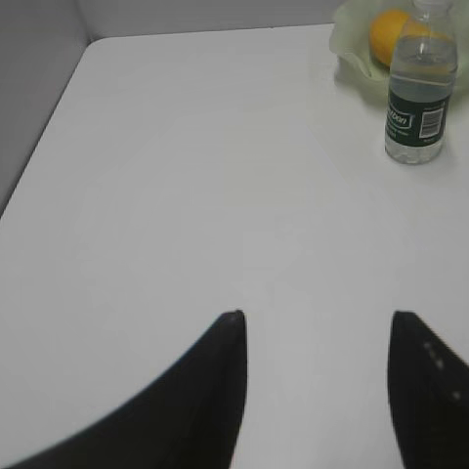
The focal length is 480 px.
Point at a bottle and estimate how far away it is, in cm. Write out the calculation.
Pixel: (424, 65)
Edges: (390, 79), (453, 83)
Span in the image = sqrt((453 - 390)**2 + (83 - 79)**2) = 63 px
Physical span ~ 5.6 cm
Depth = focal length * physical span / span in the image = 480 * 5.6 / 63 = 42.7 cm
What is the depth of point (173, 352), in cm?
37.1
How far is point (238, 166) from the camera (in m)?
0.501
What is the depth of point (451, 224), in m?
0.437
